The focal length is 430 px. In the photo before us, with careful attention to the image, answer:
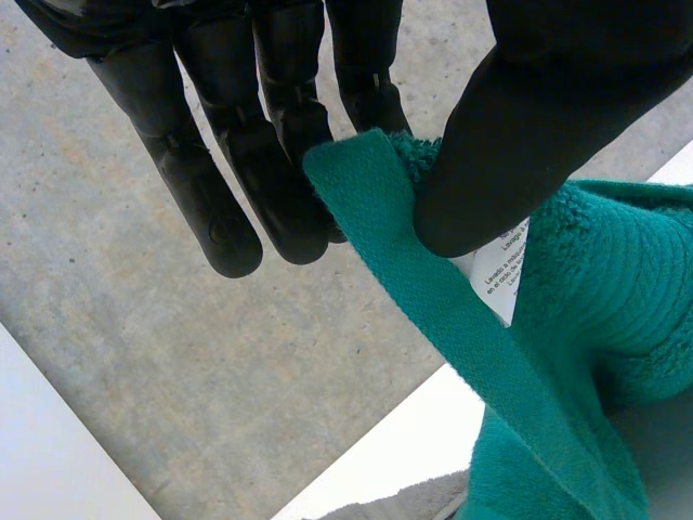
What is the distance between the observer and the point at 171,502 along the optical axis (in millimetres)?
598

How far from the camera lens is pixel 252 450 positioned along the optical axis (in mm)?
614

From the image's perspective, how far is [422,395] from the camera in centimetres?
59.8

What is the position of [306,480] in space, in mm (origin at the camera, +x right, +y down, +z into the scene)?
(-59, 317, 617)

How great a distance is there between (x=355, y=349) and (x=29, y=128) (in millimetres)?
581

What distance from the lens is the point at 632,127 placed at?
713 millimetres

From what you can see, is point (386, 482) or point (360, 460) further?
point (360, 460)

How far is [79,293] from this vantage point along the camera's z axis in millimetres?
608

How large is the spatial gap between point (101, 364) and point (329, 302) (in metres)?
0.339

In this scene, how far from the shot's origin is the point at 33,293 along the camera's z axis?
60.2 centimetres

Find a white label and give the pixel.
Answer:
(500, 276)

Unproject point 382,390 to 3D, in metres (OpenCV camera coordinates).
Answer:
(0.053, 0.191, 0.639)

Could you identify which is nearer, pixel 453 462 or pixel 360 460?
pixel 453 462

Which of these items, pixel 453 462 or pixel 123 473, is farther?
pixel 123 473

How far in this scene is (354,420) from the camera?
63.1 centimetres

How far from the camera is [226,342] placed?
0.623 metres

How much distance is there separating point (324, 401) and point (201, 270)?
265mm

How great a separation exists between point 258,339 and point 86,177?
0.349 metres
